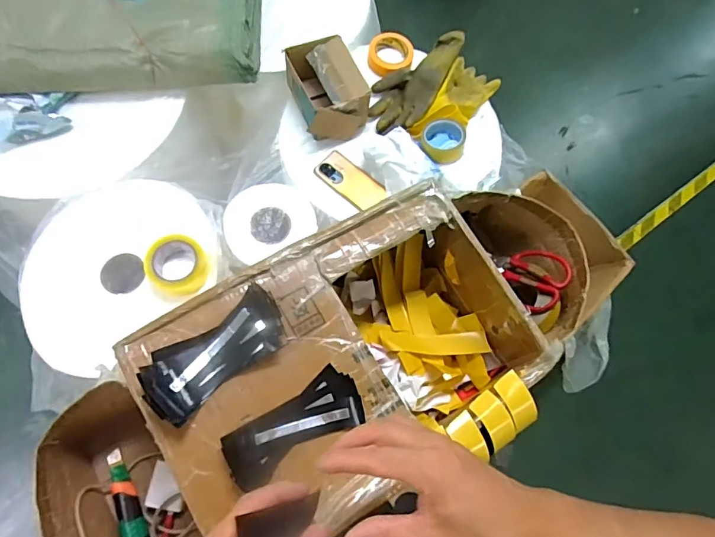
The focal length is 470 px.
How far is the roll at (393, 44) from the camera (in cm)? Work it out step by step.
Opposite edges: (367, 54), (413, 54)
Real span across the line of sight ≈ 11.0 cm
Apparent span = 413 - 367 = 46 px
Distance = focal length * real span / apparent span = 470 * 11.0 / 46 = 112.4 cm
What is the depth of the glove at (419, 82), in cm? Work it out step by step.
Opposite edges: (369, 111), (465, 42)
Real span across the line of sight ≈ 27.2 cm
Apparent span = sqrt((465 - 369)^2 + (111 - 42)^2) = 118 px
Distance = focal length * real span / apparent span = 470 * 27.2 / 118 = 108.3 cm
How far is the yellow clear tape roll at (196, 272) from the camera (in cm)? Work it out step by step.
Opposite edges: (143, 265), (210, 265)
Real span across the line of sight ≈ 12.7 cm
Apparent span = 210 - 143 = 67 px
Distance = focal length * real span / apparent span = 470 * 12.7 / 67 = 89.1 cm
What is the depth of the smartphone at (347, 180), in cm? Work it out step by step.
Opposite edges: (323, 159), (377, 203)
Real span across the line of sight ≈ 15.0 cm
Apparent span = sqrt((377 - 323)^2 + (203 - 159)^2) = 70 px
Distance = focal length * real span / apparent span = 470 * 15.0 / 70 = 100.7 cm
